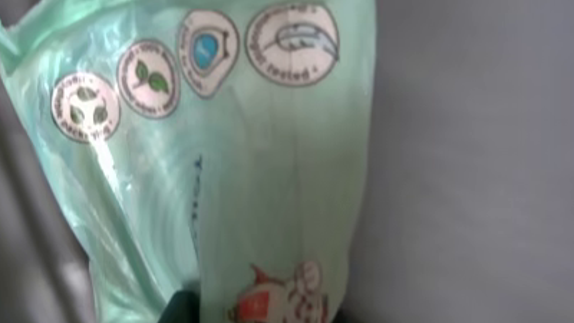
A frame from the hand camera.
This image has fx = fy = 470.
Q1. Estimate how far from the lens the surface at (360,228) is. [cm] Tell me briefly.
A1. The distance from the camera to the surface at (360,228) is 12.3 cm.

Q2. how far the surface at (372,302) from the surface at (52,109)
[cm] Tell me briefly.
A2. The surface at (52,109) lies at a distance from the surface at (372,302) of about 9.3 cm.

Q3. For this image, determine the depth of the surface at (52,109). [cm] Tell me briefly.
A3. In this image, the depth of the surface at (52,109) is roughly 9.7 cm.

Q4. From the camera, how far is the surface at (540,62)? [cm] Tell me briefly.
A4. The surface at (540,62) lies at roughly 11.7 cm from the camera.

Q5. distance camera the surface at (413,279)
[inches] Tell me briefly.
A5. Measured from the camera, the surface at (413,279) is 4.9 in away.

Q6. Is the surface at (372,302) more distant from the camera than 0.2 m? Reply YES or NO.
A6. NO.

